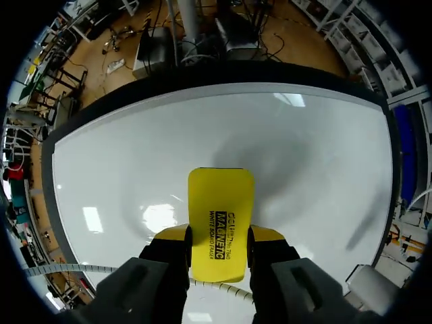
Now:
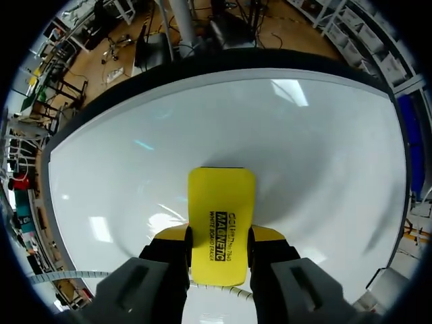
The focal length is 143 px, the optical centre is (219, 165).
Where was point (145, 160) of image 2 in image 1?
[157, 158]
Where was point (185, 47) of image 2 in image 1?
[188, 43]
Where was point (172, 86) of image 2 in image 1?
[184, 92]
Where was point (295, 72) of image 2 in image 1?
[294, 87]
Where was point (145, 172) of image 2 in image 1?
[157, 169]
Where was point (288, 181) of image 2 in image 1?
[280, 182]
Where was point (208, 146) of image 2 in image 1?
[215, 150]
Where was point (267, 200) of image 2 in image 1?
[261, 197]
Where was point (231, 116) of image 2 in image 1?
[236, 125]
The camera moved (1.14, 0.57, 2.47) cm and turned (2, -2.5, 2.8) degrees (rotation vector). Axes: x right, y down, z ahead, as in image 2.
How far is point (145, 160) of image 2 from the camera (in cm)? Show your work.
In image 1: (157, 158)
Lens distortion: too large to triangulate
Depth ≈ 13.2 cm
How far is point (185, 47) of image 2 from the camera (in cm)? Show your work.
In image 1: (188, 43)
Lens distortion: too large to triangulate
Depth ≈ 63.3 cm
